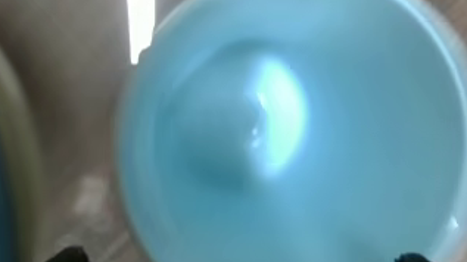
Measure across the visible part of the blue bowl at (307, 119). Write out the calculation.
Real size ≈ 15.2 cm
Edges: (135, 229), (465, 52)
Size in the image = sqrt((465 - 135)^2 + (229 - 52)^2) = 374 px
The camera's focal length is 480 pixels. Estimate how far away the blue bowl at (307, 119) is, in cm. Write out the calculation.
Distance = focal length * real size / size in the image = 480 * 15.2 / 374 = 19.5 cm
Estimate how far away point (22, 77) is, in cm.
17.2
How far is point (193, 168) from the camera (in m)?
0.182
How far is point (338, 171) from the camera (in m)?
0.189
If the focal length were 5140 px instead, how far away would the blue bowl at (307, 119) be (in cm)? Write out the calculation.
Distance = focal length * real size / size in the image = 5140 * 15.2 / 374 = 208.9 cm
